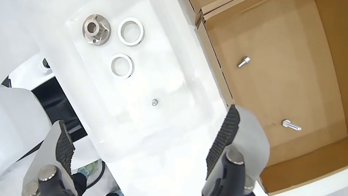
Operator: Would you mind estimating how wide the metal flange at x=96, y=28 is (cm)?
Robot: 5.1cm
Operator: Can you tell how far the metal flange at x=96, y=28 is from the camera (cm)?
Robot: 29.7cm
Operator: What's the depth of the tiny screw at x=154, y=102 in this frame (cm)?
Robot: 33.6cm
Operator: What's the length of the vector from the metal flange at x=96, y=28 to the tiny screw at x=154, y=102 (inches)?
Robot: 6.8in
